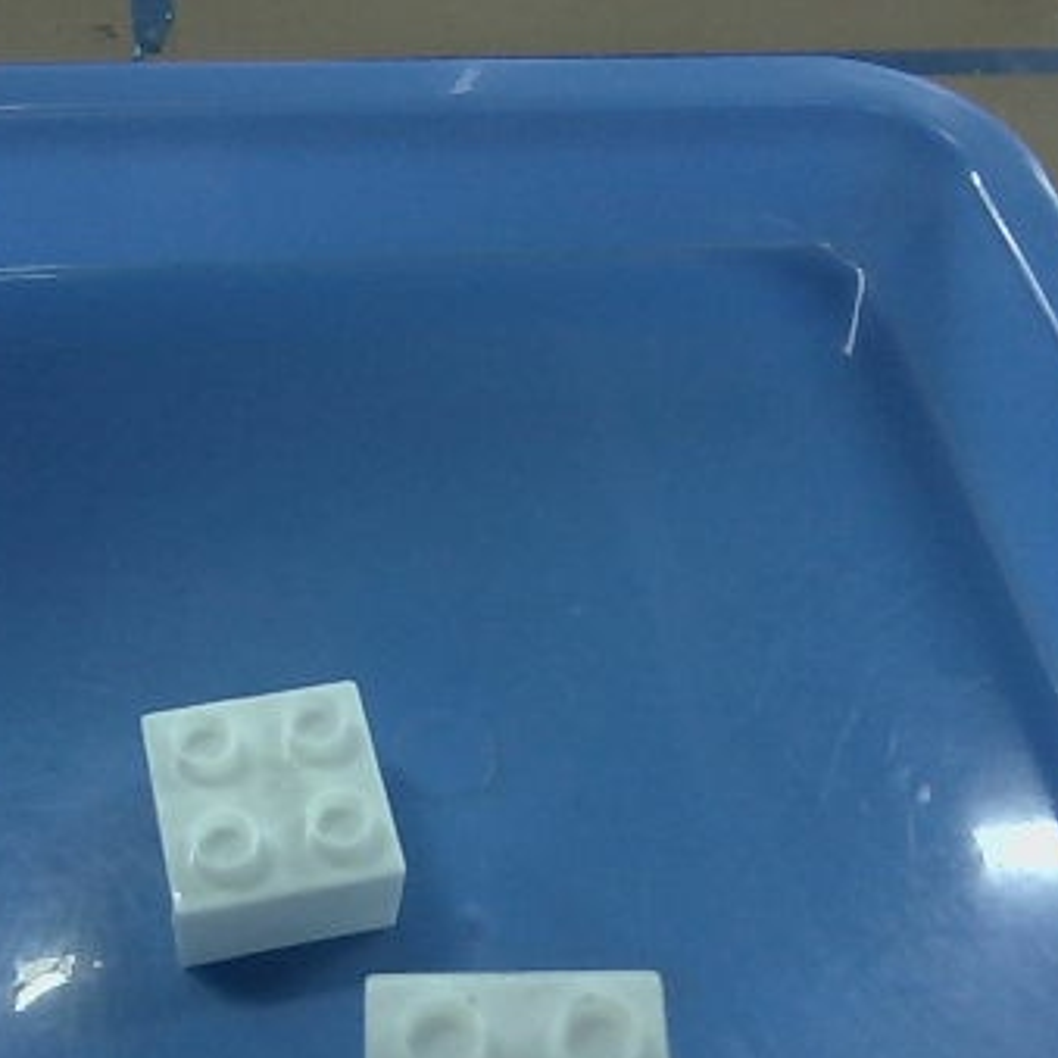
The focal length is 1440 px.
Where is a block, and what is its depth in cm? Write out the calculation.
Position in the image: (285, 853)
Edges: (255, 698), (296, 942)
Apparent size = sqrt((296 - 255)**2 + (942 - 698)**2) = 247 px
Real size ~ 3.5 cm
Depth = focal length * real size / apparent size = 1440 * 3.5 / 247 = 20.4 cm
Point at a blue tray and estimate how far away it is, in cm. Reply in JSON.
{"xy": [775, 560], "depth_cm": 25.8}
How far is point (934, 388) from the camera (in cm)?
28.3
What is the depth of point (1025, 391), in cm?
26.4
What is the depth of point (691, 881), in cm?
22.2
